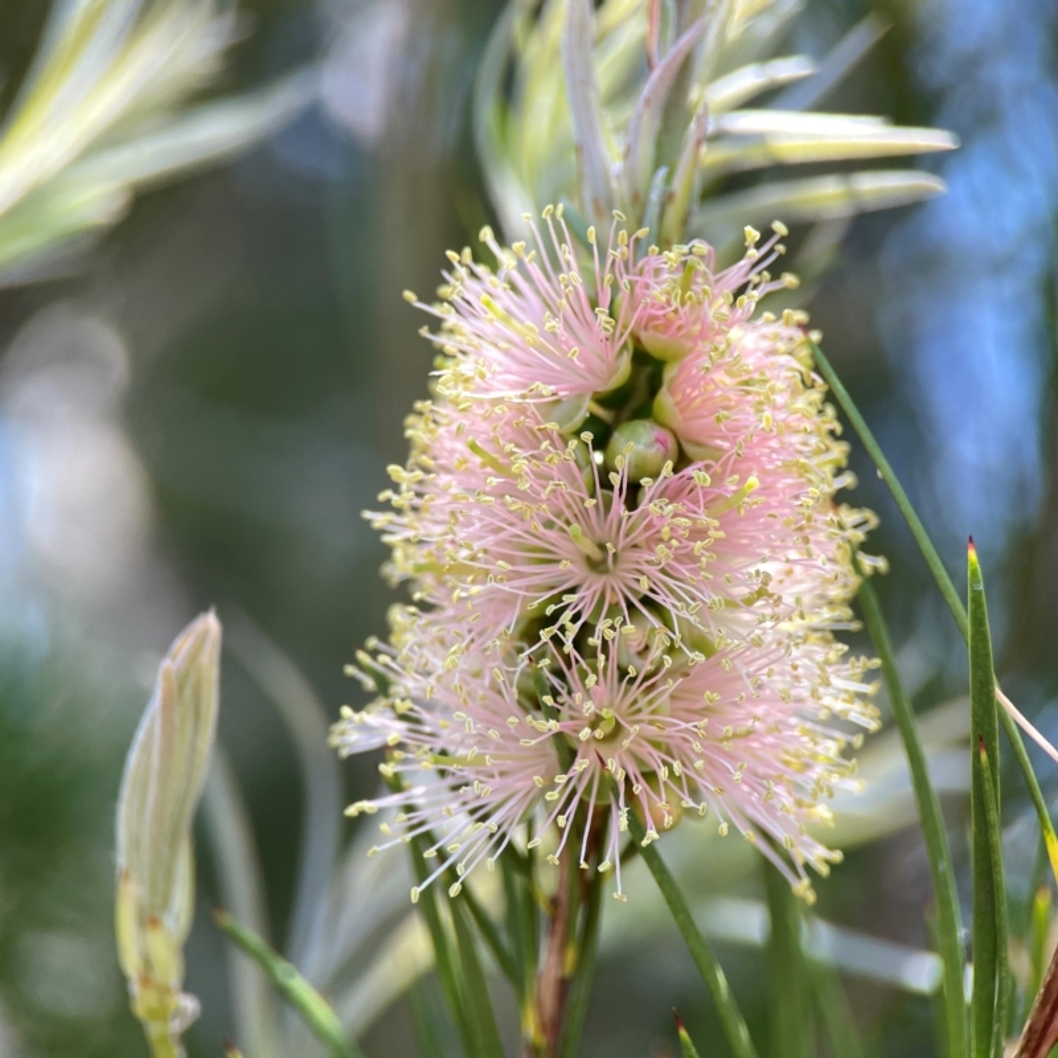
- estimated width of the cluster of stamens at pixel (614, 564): 3.0 centimeters
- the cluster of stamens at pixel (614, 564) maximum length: 4.4 centimeters
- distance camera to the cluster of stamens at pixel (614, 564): 10.2 centimeters
